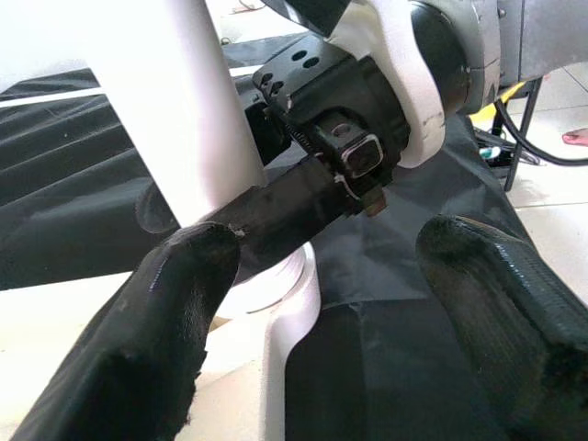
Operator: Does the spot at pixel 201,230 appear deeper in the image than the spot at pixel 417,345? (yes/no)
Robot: No
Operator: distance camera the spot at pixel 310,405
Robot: 7.6 inches
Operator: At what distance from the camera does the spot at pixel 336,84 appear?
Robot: 4.7 inches
